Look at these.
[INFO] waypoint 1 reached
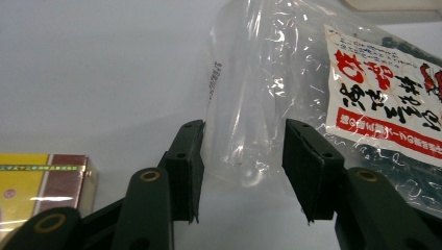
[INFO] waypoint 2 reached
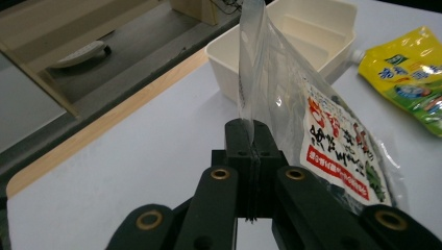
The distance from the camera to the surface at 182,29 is 174 cm.
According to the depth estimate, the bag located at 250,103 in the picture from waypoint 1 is 13 cm from the camera.
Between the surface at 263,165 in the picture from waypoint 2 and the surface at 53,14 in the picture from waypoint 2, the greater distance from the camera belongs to the surface at 53,14 in the picture from waypoint 2.
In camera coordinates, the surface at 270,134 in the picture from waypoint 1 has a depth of 12 cm.
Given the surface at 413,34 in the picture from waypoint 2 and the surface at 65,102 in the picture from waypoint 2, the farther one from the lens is the surface at 65,102 in the picture from waypoint 2.
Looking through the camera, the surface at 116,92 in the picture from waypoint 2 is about 142 cm away.
